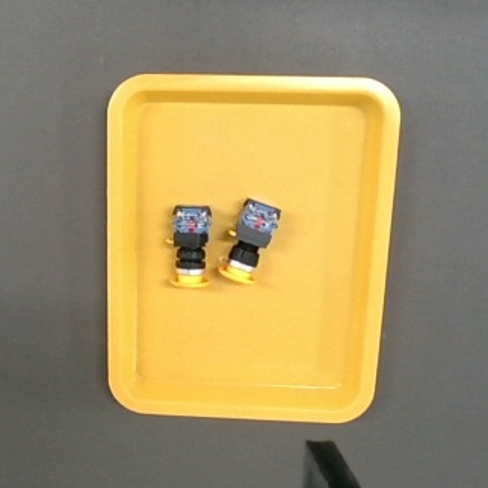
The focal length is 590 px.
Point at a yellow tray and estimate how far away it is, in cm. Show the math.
Location: (142, 346)
Opposite edges: (244, 419), (255, 76)
Apparent span = √((255 − 244)² + (419 − 76)²) = 343 px
Actual span ≈ 33.5 cm
Distance from the camera = focal length × actual span ÷ apparent span = 590 × 33.5 ÷ 343 = 57.6 cm
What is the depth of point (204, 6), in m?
0.542
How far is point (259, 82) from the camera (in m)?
0.530
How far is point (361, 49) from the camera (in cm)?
53.7
